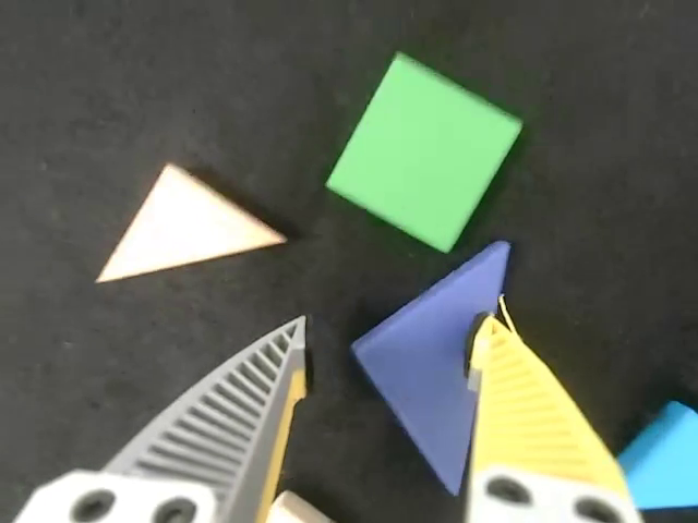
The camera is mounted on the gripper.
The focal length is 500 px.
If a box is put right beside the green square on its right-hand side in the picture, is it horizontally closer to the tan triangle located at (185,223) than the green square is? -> no
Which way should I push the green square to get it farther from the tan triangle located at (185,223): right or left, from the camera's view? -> right
